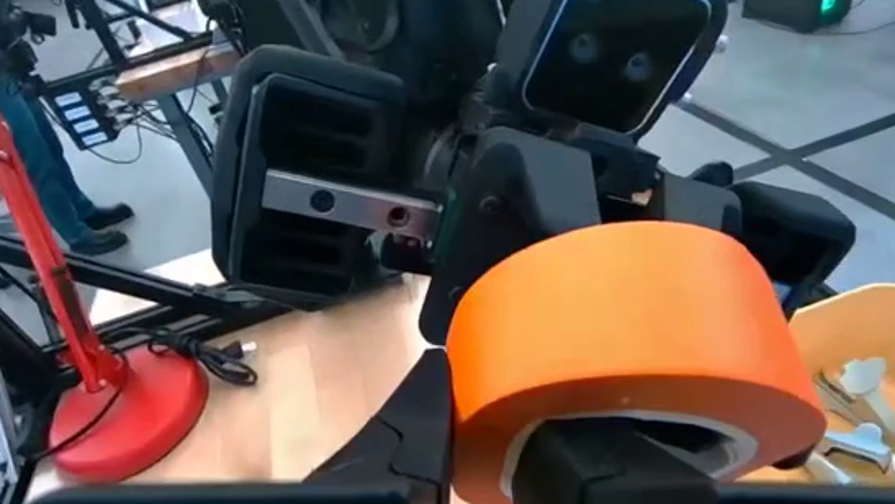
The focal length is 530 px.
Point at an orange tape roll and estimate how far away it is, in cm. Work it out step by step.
Pixel: (619, 324)
Edges: (454, 383), (789, 333)
Span in pixels = √((789 − 454)² + (383 − 333)²) = 339 px
Physical span ≈ 5.1 cm
Distance = focal length × physical span / span in pixels = 530 × 5.1 / 339 = 8.0 cm
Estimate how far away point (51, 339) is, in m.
0.564
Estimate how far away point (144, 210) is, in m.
2.476
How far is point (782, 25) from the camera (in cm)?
288.4
